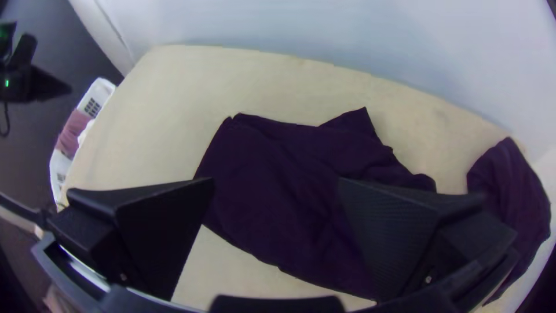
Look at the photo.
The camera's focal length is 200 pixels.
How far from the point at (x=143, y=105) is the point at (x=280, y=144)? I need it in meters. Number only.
0.389

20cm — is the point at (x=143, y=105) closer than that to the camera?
No.

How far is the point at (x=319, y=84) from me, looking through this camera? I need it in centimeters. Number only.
34.3

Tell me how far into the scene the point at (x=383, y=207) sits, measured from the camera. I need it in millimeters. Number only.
64

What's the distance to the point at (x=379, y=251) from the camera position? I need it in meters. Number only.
0.062

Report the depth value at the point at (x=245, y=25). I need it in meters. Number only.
0.415

